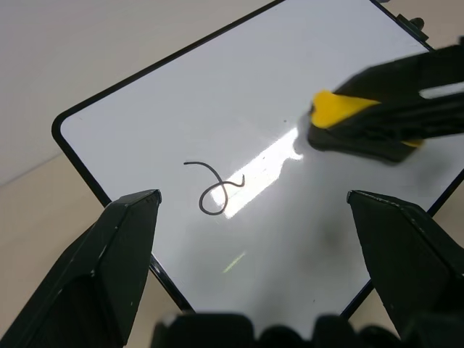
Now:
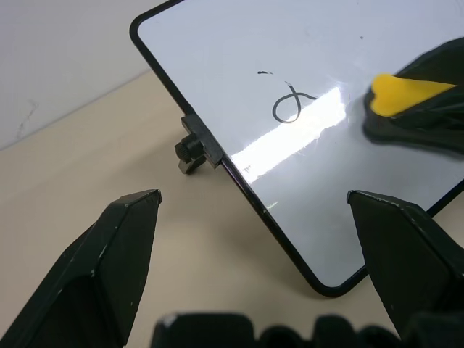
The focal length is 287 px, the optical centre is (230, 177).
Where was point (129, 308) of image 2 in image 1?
on the gripper
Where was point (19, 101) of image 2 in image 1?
out of view
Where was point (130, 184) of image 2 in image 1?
hidden
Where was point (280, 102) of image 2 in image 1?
[207, 193]
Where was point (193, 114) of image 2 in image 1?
hidden
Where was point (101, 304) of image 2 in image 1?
on the gripper
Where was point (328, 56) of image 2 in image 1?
[253, 141]
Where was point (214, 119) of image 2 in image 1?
hidden
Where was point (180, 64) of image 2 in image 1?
[104, 162]
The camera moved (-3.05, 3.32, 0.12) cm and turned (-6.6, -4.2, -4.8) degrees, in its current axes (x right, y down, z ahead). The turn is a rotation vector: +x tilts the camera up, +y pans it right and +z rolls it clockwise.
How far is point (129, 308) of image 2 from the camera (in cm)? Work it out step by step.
Match in image 1: it moves with the camera, so can't triangulate
Depth by eye ≈ 7.4 cm
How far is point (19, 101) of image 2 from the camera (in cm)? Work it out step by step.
Match in image 1: out of view, so can't triangulate
Depth by eye ≈ 35.7 cm
